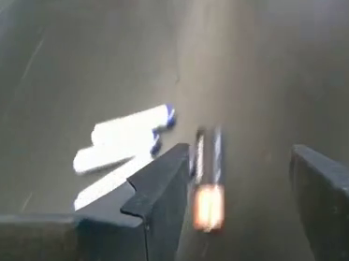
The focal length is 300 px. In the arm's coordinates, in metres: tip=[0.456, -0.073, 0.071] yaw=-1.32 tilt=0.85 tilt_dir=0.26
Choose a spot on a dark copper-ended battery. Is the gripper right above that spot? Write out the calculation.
Dark copper-ended battery: pixel (209, 181)
Where the gripper would land: (233, 192)
Error right in the image ~ -0.012 m
Error up in the image ~ 0.004 m
Image right, in the arm's axes = (cos(yaw), sin(yaw)) = (cos(-1.32), sin(-1.32)) = (0.248, -0.969)
Image up, in the arm's axes = (-sin(yaw), cos(yaw)) = (0.969, 0.248)
Move = error right * image right + error up * image up = -0.012 * (0.248, -0.969) + 0.004 * (0.969, 0.248) = (0.001, 0.013) m
Target = tip + move = (0.456, -0.073) + (0.001, 0.013) = (0.457, -0.060) m
Length of the move = sqrt(0.001**2 + 0.013**2) = 0.013 m
Lined up (within 0.02 m)? 0.013 < 0.02, so yes
